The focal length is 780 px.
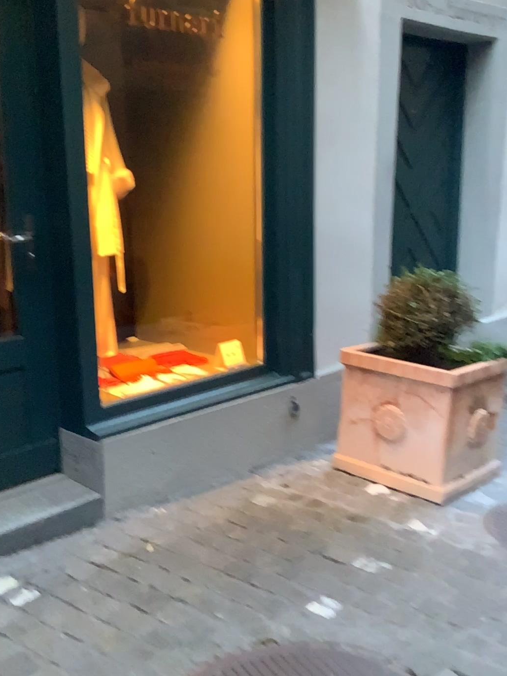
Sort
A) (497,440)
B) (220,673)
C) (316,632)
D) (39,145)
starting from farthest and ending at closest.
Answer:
1. (497,440)
2. (39,145)
3. (316,632)
4. (220,673)

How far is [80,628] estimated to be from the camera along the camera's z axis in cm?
225

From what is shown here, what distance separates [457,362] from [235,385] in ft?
3.11

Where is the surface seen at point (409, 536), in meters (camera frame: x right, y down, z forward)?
(0.58, 0.74, 2.96)

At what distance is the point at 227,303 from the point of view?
13.7 feet

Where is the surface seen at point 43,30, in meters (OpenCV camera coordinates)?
(-0.75, -1.10, 2.76)

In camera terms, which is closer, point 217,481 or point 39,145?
point 39,145

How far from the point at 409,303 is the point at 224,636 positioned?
167cm

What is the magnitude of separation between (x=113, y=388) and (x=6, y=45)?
1366 mm

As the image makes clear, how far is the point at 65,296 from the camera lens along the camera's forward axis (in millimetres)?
2910

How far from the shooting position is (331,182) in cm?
366

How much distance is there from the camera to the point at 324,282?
12.2 ft

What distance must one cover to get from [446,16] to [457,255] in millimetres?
1462

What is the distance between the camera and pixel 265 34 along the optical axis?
132 inches

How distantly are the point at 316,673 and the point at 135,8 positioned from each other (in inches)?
91.1

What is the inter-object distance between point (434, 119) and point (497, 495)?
2.37 meters

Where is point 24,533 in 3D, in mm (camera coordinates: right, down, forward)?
(-797, 681, 2715)

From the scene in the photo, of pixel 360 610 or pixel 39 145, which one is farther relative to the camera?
pixel 39 145

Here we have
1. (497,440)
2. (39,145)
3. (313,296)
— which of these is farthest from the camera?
(497,440)

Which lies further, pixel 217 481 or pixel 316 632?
pixel 217 481

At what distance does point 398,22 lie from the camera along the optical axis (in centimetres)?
398

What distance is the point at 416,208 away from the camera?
15.5 feet

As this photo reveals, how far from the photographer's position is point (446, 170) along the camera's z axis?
4.82 metres
